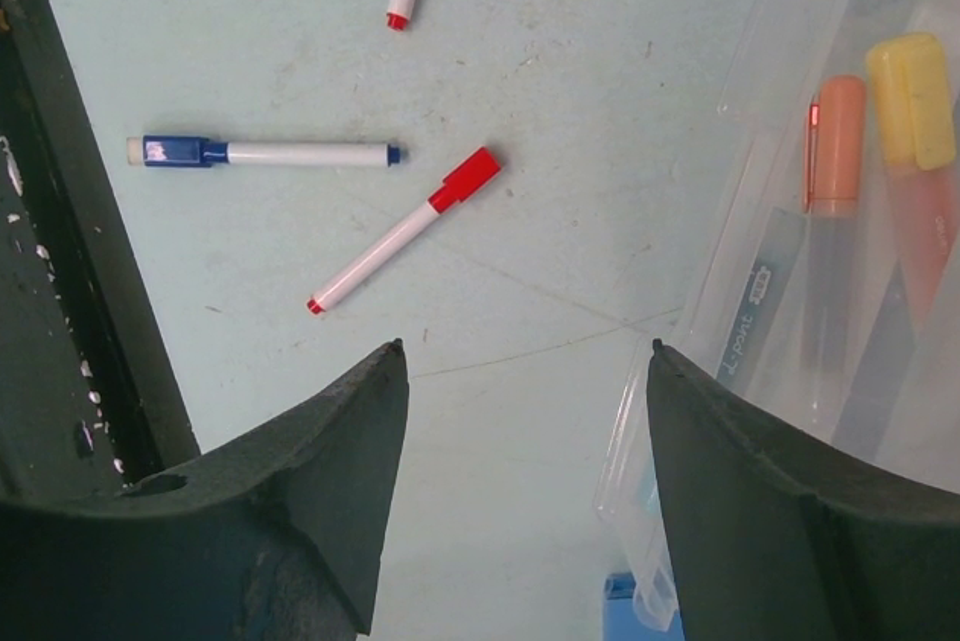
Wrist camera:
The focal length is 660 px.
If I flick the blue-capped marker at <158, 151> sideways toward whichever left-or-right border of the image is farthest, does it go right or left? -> right
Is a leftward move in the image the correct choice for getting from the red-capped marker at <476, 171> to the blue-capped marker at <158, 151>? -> yes
